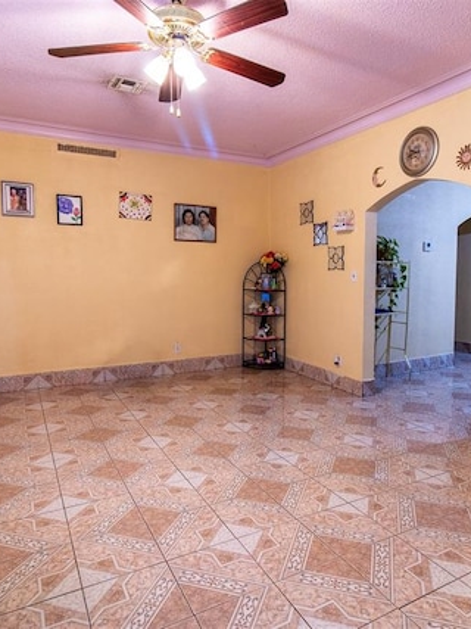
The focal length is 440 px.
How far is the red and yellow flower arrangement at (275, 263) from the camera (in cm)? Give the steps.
Edge pixels: (259, 261), (288, 261)
Physical size ≈ 38.9 cm
Apparent size = 288 - 259 = 29 px
Depth = focal length * physical size / apparent size = 440 * 38.9 / 29 = 590.2 cm
